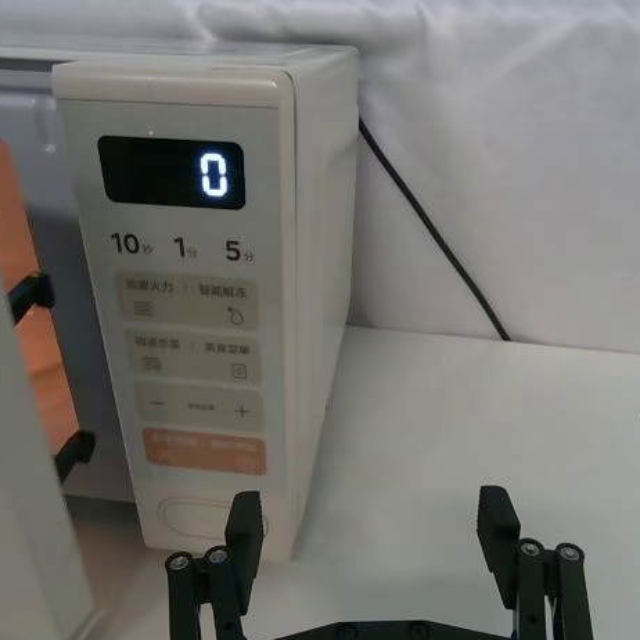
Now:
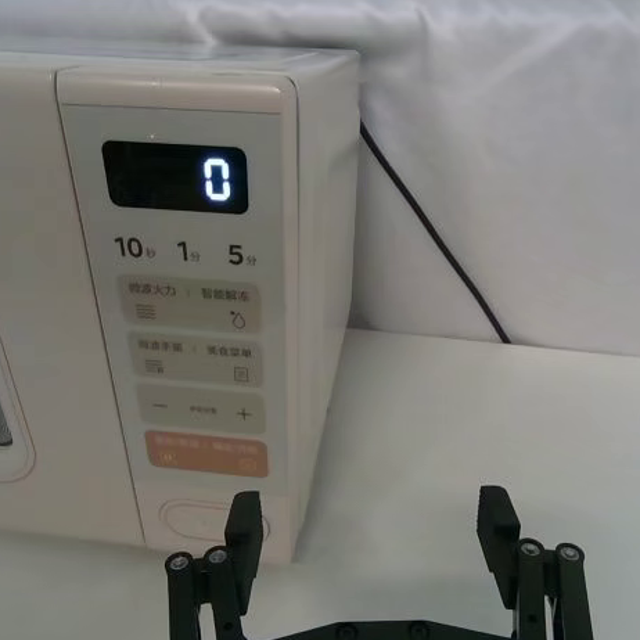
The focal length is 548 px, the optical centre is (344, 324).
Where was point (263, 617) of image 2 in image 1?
[263, 615]
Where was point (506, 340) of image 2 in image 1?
[506, 337]
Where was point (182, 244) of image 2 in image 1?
[179, 240]
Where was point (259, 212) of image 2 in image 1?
[256, 208]
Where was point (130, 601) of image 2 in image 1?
[129, 600]
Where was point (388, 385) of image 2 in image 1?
[387, 383]
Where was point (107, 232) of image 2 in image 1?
[103, 229]
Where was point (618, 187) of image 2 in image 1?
[618, 184]
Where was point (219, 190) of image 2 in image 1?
[216, 185]
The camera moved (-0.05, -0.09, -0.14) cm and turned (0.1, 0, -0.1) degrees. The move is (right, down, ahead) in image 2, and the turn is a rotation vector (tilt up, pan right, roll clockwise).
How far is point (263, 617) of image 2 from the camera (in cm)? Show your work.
Same point in image 1: (263, 615)
Lens distortion: small
Without the rotation = (263, 615) rotated by (-0.1, 0, 0.1) degrees = (262, 616)
Parallax in x = 262 - 263 = -1 px, too small to triangulate
Estimated depth ≈ 28.3 cm
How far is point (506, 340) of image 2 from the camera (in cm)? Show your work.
Same point in image 1: (506, 337)
Lens distortion: small
Without the rotation = (506, 337) rotated by (-0.1, 0, 0.1) degrees = (506, 338)
Parallax in y = 338 - 340 = -2 px, too small to triangulate
Estimated depth ≈ 53.7 cm
